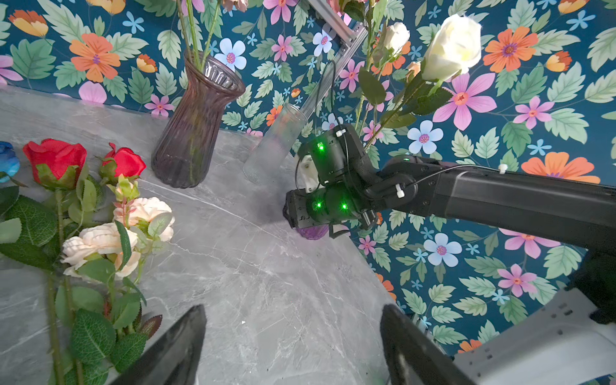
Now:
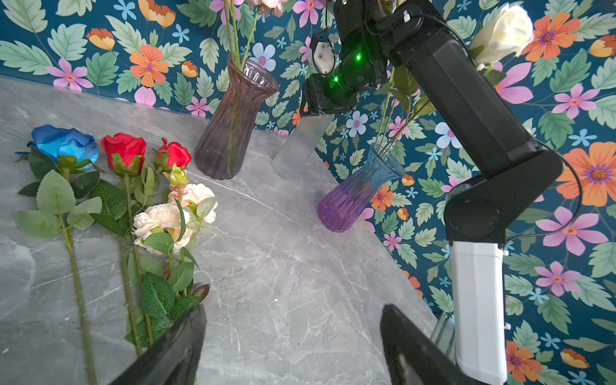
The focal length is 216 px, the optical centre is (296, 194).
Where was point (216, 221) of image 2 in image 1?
[175, 237]
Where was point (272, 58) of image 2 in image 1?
[242, 55]
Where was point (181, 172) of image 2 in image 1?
[129, 184]
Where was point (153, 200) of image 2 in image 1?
[96, 216]
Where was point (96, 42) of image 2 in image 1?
[23, 26]
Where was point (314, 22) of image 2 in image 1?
[286, 20]
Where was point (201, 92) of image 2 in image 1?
[162, 89]
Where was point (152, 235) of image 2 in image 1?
[88, 262]
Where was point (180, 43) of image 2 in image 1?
[133, 34]
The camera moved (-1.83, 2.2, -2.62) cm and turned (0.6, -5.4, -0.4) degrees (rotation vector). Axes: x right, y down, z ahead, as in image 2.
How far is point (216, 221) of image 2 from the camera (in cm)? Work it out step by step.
Same point in image 1: (175, 237)
Lens distortion: small
With the camera's turn undone = (175, 237) rotated by (-0.6, 5.4, 0.4) degrees = (200, 237)
Shift in x = 200 - 216 = -16 px
Pixels from centre = 200 - 296 = -96 px
Depth = (focal length * move right - pixels from centre * move ahead) / shift = (216 * (-1.83) - (-96) * (-2.62)) / (-16) = (-395.28 - 251.52) / (-16) = -646.8 / (-16) = 40.4 cm
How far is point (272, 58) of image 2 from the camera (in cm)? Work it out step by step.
Same point in image 1: (242, 55)
Lens distortion: small, but non-square pixels can throw off triangulation
Estimated depth ≈ 60.5 cm
